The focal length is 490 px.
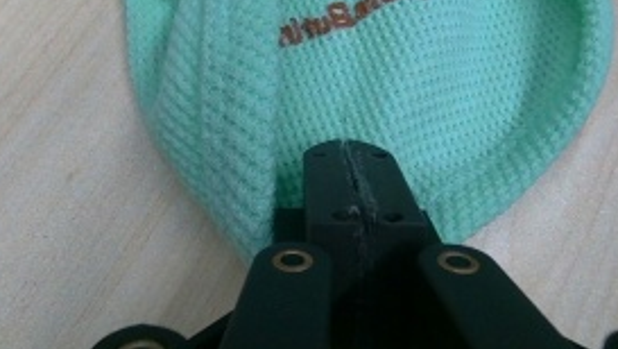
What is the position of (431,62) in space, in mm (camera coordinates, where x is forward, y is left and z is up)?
(102, -26, 23)

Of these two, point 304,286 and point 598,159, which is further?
point 598,159

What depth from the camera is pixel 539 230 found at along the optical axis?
0.399 feet

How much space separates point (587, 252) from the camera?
0.12 m

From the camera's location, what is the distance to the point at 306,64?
0.332ft

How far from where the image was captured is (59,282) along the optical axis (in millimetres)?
103

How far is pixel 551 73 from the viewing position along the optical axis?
11.3 centimetres

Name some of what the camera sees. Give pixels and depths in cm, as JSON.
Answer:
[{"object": "garment", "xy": [410, 26], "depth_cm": 10.2}]

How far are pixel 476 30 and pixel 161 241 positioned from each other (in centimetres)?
8.5

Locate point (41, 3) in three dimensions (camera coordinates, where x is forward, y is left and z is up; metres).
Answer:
(0.119, 0.067, 0.043)

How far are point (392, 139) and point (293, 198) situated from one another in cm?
2.3

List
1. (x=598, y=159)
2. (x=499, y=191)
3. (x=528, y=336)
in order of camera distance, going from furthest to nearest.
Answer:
(x=598, y=159), (x=499, y=191), (x=528, y=336)

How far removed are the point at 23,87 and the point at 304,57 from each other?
6.7cm

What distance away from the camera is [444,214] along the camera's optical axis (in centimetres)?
9.7

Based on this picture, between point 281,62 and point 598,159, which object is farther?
point 598,159

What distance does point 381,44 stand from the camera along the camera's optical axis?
0.336ft

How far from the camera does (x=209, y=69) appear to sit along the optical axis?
92 mm
